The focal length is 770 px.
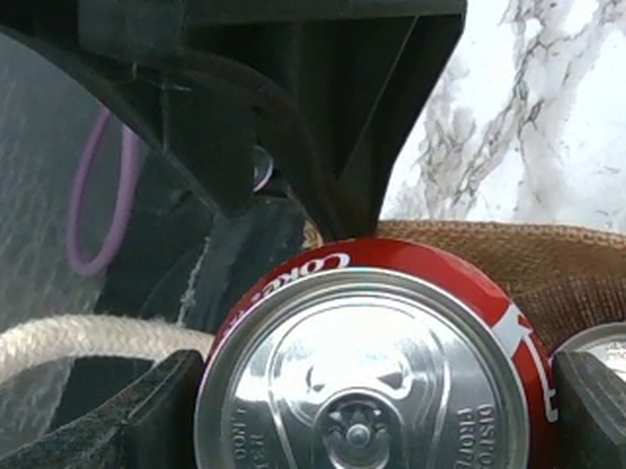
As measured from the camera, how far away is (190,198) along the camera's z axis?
461 mm

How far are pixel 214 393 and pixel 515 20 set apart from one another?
13.75 inches

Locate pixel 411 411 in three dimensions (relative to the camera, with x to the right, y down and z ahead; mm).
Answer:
(16, 28, 120)

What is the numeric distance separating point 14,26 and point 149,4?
72 mm

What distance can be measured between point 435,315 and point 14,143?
0.48m

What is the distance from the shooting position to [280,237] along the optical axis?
0.43m

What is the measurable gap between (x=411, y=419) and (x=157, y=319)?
1.094 ft

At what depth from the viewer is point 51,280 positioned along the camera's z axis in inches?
19.03

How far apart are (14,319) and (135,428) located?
1.338 ft

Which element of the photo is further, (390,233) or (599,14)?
(599,14)

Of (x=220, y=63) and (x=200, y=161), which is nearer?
(x=220, y=63)

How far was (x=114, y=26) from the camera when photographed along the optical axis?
12.9 centimetres

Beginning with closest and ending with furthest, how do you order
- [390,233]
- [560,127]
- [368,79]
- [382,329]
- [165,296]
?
[382,329] < [368,79] < [390,233] < [560,127] < [165,296]

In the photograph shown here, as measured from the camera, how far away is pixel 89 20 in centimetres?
13.2

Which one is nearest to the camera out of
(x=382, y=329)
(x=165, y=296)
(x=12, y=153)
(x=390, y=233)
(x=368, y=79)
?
(x=382, y=329)

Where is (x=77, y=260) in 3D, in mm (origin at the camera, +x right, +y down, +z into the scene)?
(-138, 16, 480)

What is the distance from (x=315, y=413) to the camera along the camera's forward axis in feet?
0.40

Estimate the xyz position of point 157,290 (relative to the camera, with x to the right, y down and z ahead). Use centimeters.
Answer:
(-8.6, 3.2, 44.6)

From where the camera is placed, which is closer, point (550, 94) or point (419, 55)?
point (419, 55)

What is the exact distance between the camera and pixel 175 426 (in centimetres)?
12.0

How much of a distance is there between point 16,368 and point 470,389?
112 millimetres

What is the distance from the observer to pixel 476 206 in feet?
1.26

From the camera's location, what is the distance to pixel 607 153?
0.36 metres
